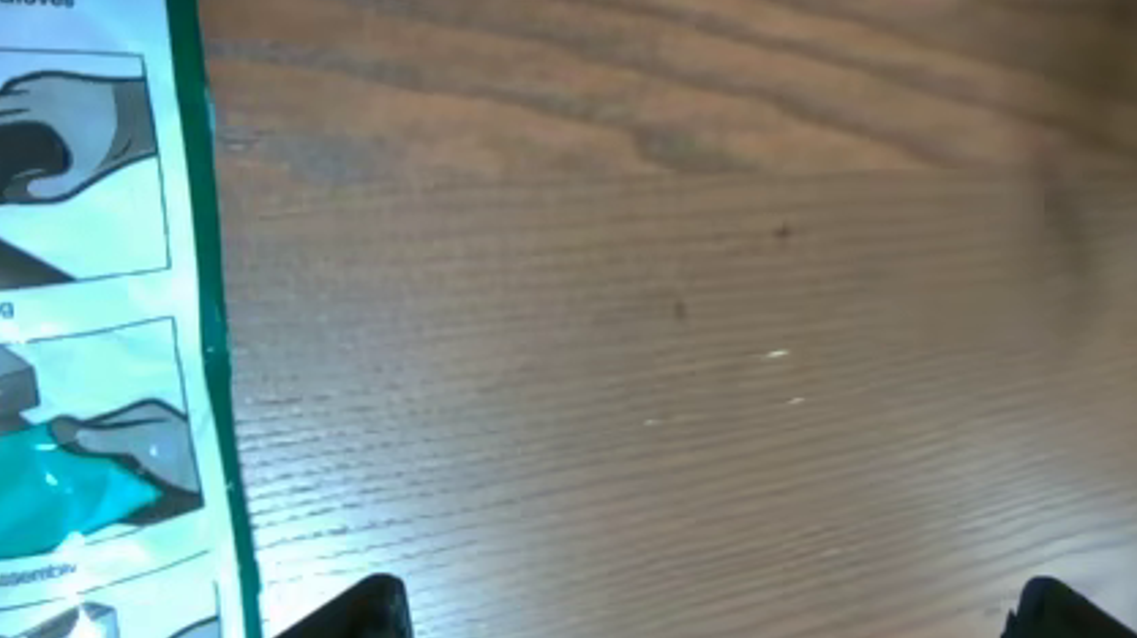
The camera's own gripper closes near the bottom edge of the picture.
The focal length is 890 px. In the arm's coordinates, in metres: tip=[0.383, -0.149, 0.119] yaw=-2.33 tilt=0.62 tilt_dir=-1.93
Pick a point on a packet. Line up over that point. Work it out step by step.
Packet: at (36, 546)
Going straight down, the gripper lands at: (383, 349)
Gap right in the picture ~ -0.066 m
Gap up in the picture ~ -0.023 m
Picture right, in the arm's axes = (cos(yaw), sin(yaw)) = (cos(-2.33), sin(-2.33)) = (-0.688, -0.725)
Picture up, in the arm's axes = (-sin(yaw), cos(yaw)) = (0.725, -0.688)
Move = gap right * picture right + gap up * picture up = -0.066 * (-0.688, -0.725) + (-0.023) * (0.725, -0.688) = (0.029, 0.064) m
New position = tip + move = (0.383, -0.149) + (0.029, 0.064) = (0.412, -0.085) m
Length of the move = sqrt(0.029**2 + 0.064**2) = 0.070 m
Lined up already (within 0.02 m)? 0.070 >= 0.02, so no
